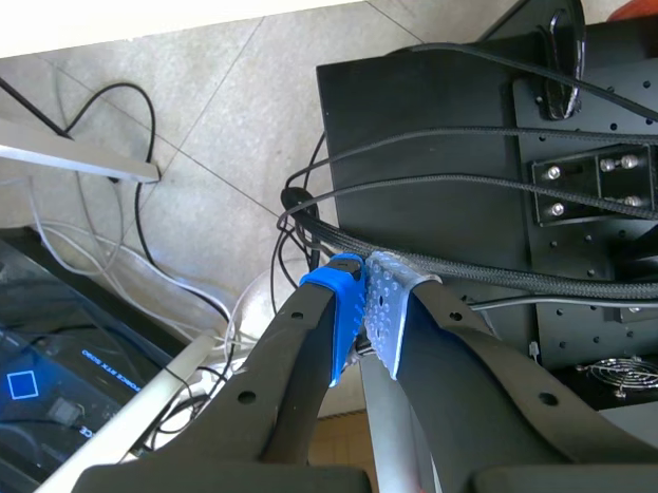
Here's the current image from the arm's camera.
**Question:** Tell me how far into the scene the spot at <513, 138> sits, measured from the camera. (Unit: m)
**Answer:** 0.358 m

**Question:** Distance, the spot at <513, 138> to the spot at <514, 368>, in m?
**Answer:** 0.335 m

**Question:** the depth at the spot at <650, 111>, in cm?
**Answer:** 21.2 cm

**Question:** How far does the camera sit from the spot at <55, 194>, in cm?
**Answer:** 90.8 cm

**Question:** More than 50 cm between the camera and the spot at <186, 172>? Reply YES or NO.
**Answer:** YES

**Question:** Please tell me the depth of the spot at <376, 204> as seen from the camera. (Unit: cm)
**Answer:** 36.7 cm

